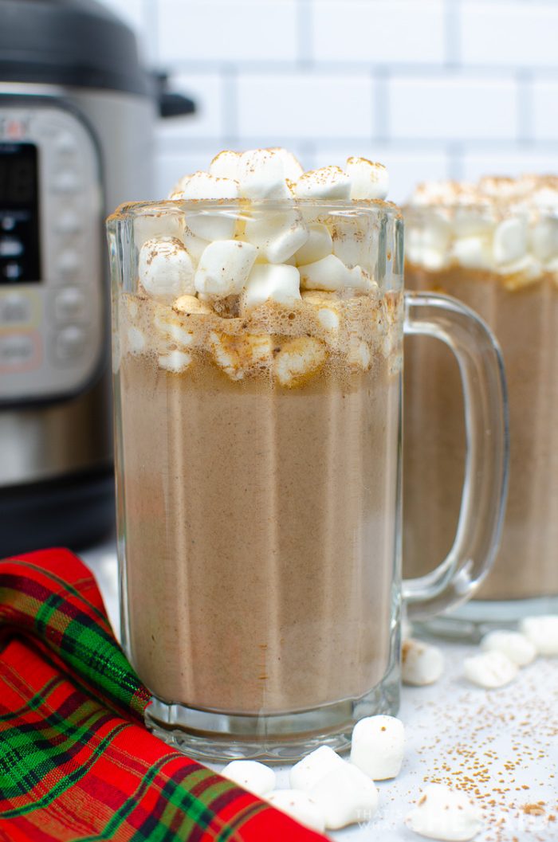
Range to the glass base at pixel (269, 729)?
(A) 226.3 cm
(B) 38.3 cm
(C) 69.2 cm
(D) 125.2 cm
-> (B) 38.3 cm
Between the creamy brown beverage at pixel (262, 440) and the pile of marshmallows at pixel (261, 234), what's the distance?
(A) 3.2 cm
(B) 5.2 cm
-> (B) 5.2 cm
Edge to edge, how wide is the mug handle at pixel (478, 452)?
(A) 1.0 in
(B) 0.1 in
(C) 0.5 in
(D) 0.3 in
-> (A) 1.0 in
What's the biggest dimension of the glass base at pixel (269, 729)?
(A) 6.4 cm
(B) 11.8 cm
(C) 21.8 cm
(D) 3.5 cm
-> (A) 6.4 cm
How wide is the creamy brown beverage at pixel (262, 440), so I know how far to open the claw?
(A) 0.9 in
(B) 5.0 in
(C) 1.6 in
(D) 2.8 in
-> (D) 2.8 in
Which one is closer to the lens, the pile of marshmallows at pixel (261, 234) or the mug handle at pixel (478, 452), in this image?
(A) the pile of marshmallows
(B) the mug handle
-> (A) the pile of marshmallows
